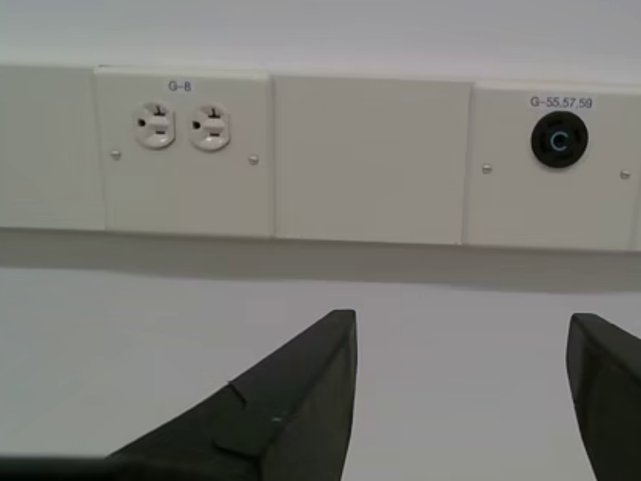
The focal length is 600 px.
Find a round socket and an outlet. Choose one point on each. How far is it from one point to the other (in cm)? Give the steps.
Round socket: at (560, 136), depth ≈ 43.8 cm
Outlet: at (151, 121), depth ≈ 43.0 cm
Offset in the image plane ≈ 29.8 cm
Depth offset = 43.8 - 43.0 = 0.8 cm
Straight-line distance = √(offset in the image plane² + depth offset²) = √(29.8² + 0.8²) = 29.8 cm
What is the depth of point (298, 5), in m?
0.450
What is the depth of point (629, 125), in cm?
43.7
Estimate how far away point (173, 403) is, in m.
0.550
